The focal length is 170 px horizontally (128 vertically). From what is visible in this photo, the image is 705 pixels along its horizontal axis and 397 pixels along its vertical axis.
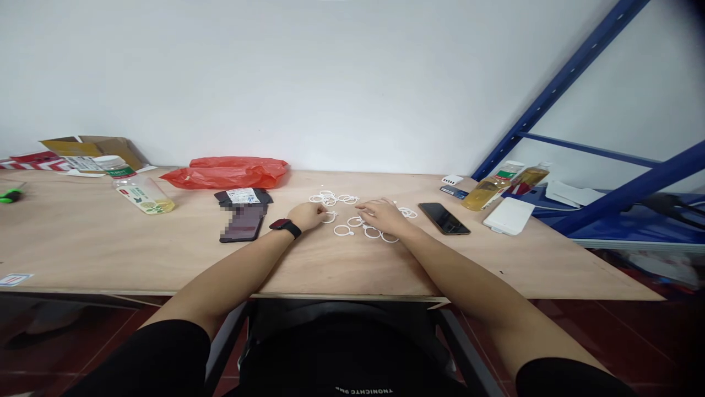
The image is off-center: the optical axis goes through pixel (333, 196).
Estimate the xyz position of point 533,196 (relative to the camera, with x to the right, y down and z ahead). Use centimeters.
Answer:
(89.9, -0.1, 76.7)

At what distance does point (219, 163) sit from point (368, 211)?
2.057 ft

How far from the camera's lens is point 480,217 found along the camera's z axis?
0.510 m

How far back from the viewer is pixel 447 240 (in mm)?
424

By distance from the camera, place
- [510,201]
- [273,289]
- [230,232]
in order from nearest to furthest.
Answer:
[273,289] → [230,232] → [510,201]

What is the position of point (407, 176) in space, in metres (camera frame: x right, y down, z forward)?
(0.315, -0.116, 0.728)

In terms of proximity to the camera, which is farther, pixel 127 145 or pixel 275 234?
pixel 127 145

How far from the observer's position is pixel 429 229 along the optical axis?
0.460 meters

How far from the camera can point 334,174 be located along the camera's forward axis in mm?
739

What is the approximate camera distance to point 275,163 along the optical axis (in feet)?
2.196

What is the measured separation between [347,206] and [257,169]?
0.355 meters

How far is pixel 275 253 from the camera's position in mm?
326

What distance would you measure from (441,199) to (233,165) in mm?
803

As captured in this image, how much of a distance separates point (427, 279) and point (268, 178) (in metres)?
0.583

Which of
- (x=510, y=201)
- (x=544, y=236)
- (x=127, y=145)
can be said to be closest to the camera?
(x=544, y=236)

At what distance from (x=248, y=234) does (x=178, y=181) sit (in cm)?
40.8

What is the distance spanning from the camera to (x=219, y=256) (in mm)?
386

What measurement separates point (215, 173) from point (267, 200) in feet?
0.660

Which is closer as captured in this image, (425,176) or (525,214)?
(525,214)

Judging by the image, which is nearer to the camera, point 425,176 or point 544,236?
point 544,236

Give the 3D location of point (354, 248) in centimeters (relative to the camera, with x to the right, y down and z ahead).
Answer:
(4.9, 15.7, 39.4)

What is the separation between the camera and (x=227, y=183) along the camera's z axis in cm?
56.7

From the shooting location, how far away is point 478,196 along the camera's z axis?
1.758 feet
